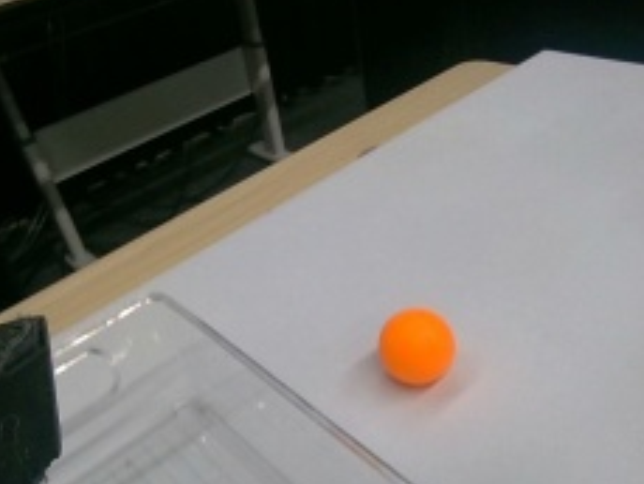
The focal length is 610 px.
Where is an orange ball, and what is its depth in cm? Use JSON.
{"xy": [417, 347], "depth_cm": 31.4}
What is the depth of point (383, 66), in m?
1.023
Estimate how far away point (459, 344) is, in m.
0.355
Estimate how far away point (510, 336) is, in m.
0.354
